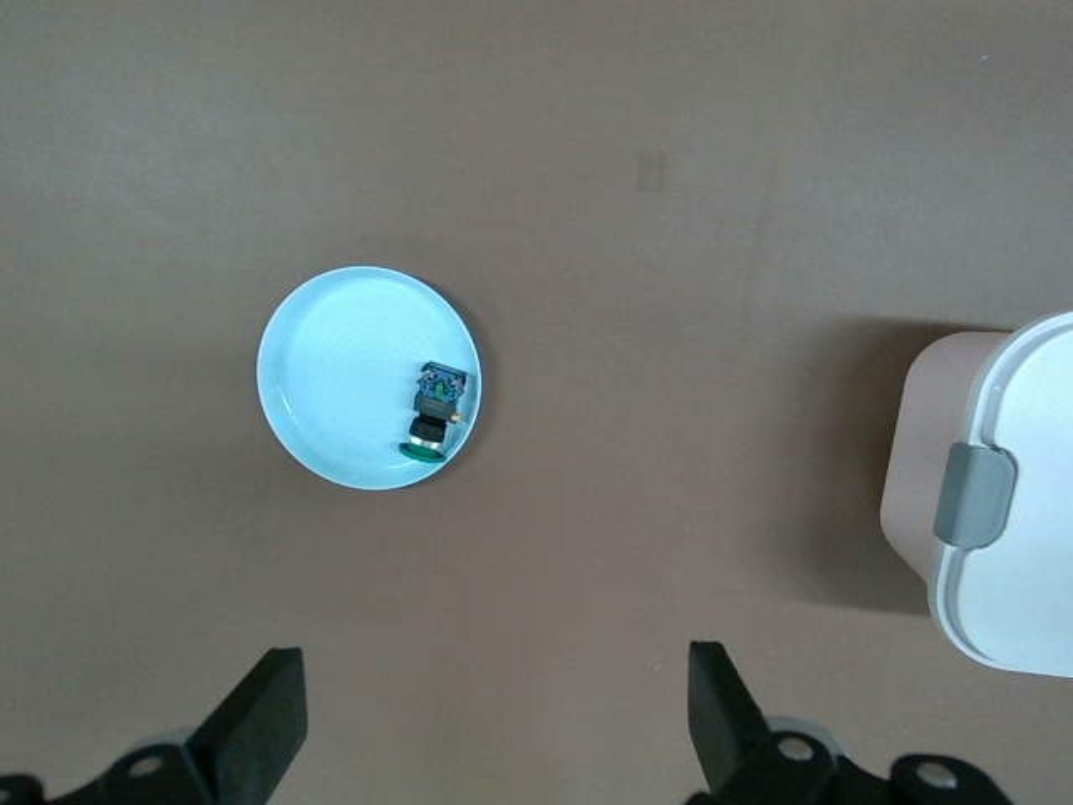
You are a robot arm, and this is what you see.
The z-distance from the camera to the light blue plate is 0.541 m.
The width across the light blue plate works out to 0.183 m.
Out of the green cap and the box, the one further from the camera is the green cap.
